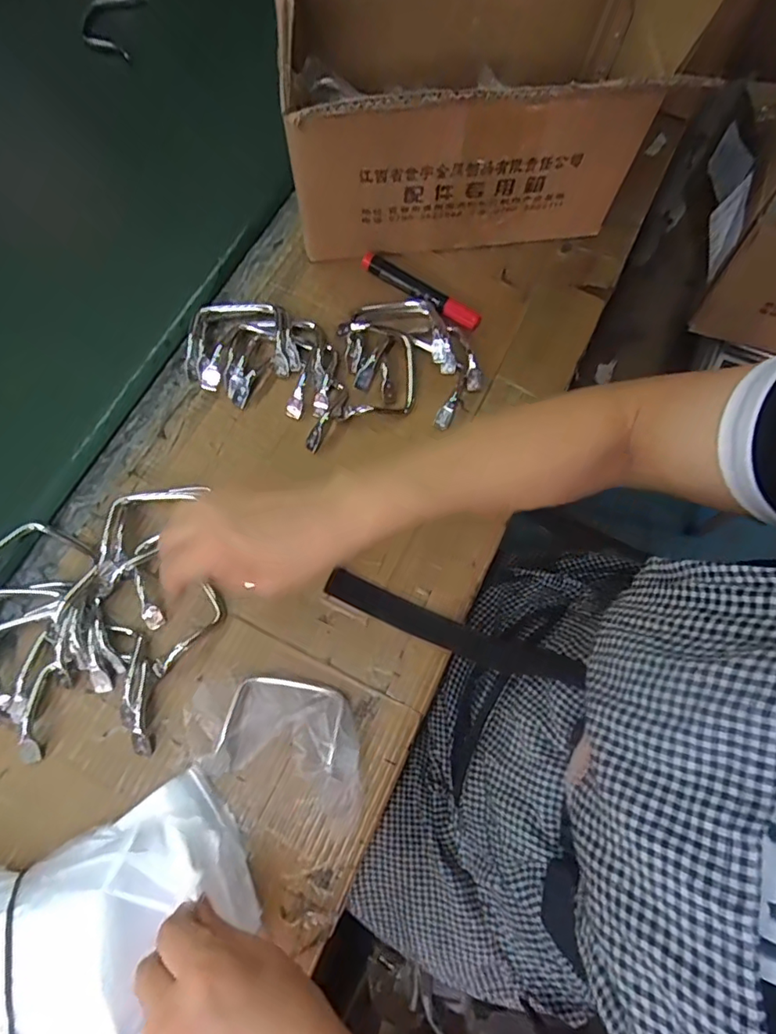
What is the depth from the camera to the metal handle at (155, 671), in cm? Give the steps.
Edge pixels: (214, 588), (131, 743)
Real size across the view ≈ 13.9 cm
Size in the image = √((214 - 131)² + (743 - 588)²) = 176 px
Focal length ≈ 560 px
Distance = focal length · real size / size in the image = 560 · 13.9 / 176 = 44.2 cm
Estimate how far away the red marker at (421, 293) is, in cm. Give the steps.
Edge pixels: (363, 257), (477, 325)
Real size across the view ≈ 13.3 cm
Size in the image = √((477 - 363)² + (325 - 257)²) = 133 px
Distance = focal length · real size / size in the image = 560 · 13.3 / 133 = 56.0 cm
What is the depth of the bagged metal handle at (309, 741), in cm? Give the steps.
Edge pixels: (194, 761), (359, 760)
Real size across the view ≈ 12.2 cm
Size in the image = √((359 - 194)² + (761 - 760)²) = 165 px
Distance = focal length · real size / size in the image = 560 · 12.2 / 165 = 41.4 cm
